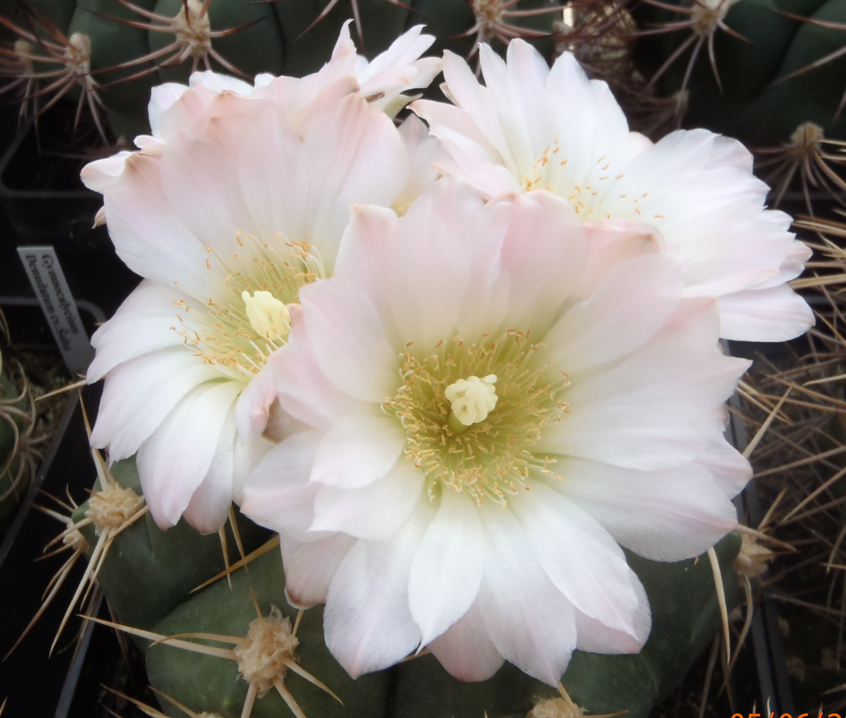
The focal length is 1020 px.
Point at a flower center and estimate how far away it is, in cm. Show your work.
Position in the image: (477, 414)
Endpoints: (408, 458), (546, 369)
Size in the image = √((546 - 408)² + (458 - 369)²) = 164 px
Physical size ≈ 2.0 cm
Distance = focal length · physical size / size in the image = 1020 · 2.0 / 164 = 12.4 cm
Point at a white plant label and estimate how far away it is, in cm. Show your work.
Position in the image: (57, 305)
Endpoints: (33, 248), (84, 369)
Size in the image = √((84 - 33)² + (369 - 248)²) = 131 px
Physical size ≈ 2.5 cm
Distance = focal length · physical size / size in the image = 1020 · 2.5 / 131 = 19.5 cm
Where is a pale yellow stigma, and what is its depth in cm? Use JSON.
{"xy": [267, 315], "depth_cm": 11.6}
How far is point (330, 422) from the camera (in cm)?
10.0
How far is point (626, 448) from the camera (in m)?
0.105
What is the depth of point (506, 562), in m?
0.104
